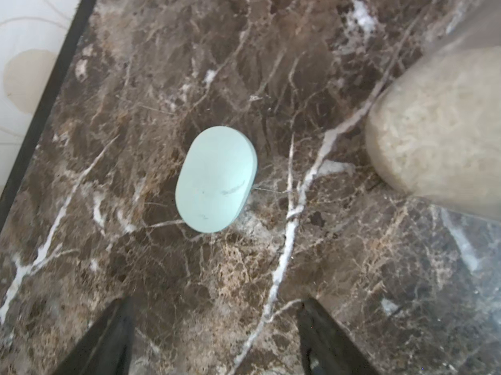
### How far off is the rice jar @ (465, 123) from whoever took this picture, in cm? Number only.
10.7

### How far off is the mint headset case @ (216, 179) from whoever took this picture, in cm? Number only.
15.1

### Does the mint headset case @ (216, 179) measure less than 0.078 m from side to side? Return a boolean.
True

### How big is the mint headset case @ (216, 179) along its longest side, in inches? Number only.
2.3

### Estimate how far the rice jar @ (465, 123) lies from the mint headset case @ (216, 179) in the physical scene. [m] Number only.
0.111

